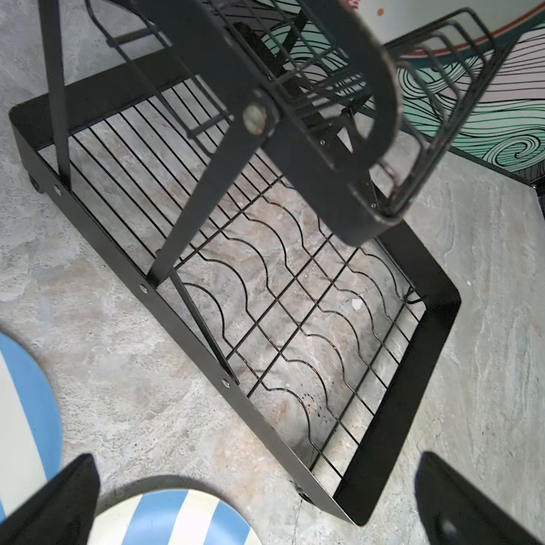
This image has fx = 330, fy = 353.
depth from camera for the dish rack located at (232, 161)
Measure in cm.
11.9

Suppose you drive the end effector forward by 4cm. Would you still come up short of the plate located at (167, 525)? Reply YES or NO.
YES

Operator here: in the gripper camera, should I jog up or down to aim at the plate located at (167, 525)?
down

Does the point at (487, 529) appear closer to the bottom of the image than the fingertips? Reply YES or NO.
YES

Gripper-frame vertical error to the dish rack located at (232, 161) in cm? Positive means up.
+6.9

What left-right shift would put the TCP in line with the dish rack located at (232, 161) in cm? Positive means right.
-0.9

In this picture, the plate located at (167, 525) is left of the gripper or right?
left

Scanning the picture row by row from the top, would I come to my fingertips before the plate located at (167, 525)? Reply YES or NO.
YES

